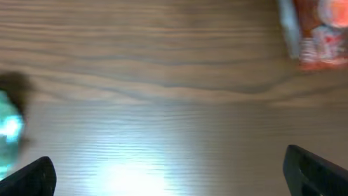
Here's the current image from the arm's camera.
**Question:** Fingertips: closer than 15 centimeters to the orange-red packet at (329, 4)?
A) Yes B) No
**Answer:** B

